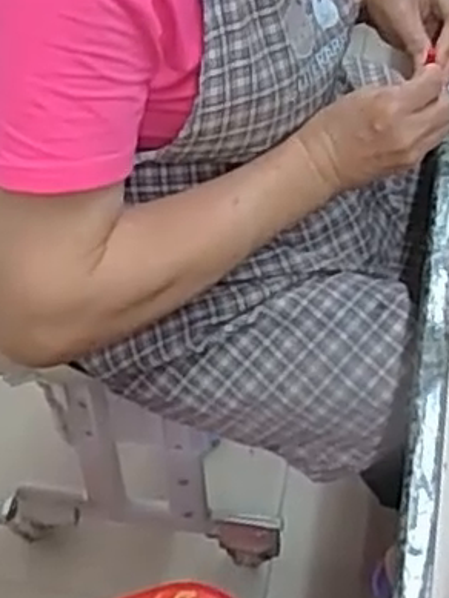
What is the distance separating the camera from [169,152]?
668mm

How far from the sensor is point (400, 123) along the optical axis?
666mm

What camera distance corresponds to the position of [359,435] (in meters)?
0.800

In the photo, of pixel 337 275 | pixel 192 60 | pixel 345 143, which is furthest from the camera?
pixel 337 275

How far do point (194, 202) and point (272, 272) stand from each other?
0.153 m

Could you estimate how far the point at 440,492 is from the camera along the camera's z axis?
1.963 ft

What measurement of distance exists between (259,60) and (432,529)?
12.64 inches

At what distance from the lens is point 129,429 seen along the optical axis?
1.088 meters

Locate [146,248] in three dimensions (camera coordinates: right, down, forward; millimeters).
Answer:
(-49, -33, 624)

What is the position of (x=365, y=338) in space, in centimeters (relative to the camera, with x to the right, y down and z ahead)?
(11.2, 3.1, 77.0)

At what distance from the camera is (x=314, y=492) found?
133.8cm

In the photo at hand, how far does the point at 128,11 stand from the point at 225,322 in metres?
0.305

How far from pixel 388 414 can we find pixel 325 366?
63 millimetres

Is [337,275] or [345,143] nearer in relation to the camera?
[345,143]

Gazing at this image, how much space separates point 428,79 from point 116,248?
26.0 cm

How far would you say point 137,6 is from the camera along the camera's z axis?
1.780 feet

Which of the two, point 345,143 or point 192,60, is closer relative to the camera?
point 192,60

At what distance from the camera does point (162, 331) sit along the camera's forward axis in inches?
30.64

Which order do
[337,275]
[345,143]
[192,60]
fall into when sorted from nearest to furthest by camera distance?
[192,60]
[345,143]
[337,275]

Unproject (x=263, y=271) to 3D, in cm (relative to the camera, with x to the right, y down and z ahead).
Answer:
(3.2, -2.3, 78.7)

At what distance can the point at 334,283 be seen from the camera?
0.790m

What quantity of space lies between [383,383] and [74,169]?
1.068 feet
